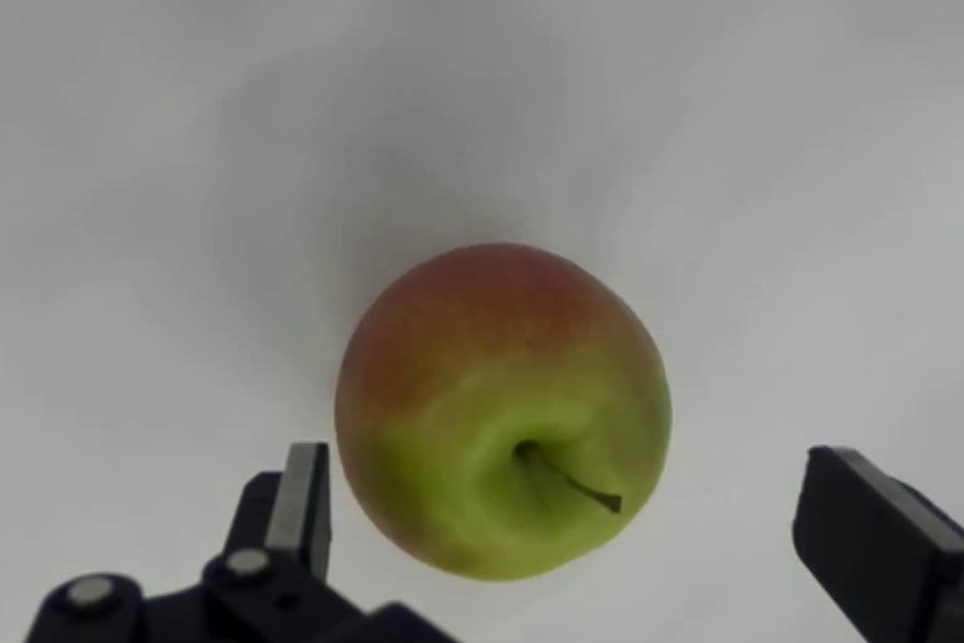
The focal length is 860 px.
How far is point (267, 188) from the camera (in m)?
0.19
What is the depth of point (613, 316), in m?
0.16
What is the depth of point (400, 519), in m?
0.16
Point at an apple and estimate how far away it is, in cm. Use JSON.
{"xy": [496, 407], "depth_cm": 14.7}
